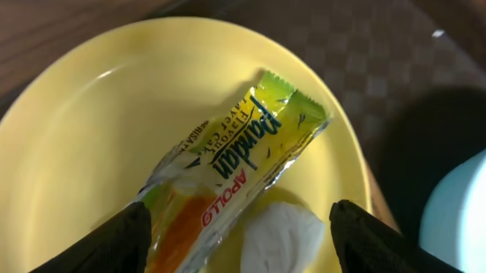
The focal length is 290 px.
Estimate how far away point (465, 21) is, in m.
0.176
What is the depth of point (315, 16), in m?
0.183
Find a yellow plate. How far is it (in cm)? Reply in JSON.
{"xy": [119, 99], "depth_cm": 16.3}
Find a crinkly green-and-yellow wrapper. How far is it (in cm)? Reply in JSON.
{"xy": [237, 151], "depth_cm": 13.9}
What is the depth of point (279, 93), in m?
0.148
